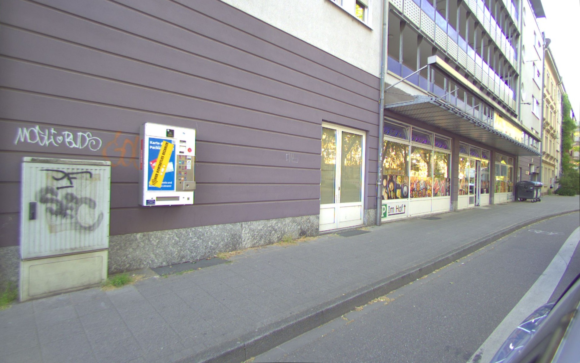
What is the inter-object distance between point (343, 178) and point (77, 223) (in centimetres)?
557

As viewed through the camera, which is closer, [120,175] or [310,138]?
[120,175]

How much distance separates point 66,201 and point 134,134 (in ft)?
3.77

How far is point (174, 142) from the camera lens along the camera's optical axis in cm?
404

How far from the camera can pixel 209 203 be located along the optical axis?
15.4 ft

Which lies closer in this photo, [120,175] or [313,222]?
[120,175]

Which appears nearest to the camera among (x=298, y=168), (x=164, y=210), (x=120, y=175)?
(x=120, y=175)

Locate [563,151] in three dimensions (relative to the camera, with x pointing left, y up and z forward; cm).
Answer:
(-3907, 367, 4229)

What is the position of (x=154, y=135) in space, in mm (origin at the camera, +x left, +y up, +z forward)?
(1696, 529, 3865)

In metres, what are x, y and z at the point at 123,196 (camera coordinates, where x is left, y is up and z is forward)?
(2.09, -0.23, 3.85)

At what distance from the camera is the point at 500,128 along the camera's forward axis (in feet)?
40.5

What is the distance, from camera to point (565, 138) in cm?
4414

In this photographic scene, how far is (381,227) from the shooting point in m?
7.59

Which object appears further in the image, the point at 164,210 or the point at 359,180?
the point at 359,180

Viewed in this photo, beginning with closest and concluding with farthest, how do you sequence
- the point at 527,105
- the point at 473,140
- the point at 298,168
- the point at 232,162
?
the point at 232,162, the point at 298,168, the point at 473,140, the point at 527,105

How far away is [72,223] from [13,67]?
1.66 metres

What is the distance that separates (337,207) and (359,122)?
2129 mm

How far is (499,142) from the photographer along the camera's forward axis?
15.7 metres

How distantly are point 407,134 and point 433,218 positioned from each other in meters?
2.78

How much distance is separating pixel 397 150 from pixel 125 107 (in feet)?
59.7

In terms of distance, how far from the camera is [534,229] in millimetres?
9554

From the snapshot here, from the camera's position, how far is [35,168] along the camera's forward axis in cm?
300

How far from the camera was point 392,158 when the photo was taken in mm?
28267
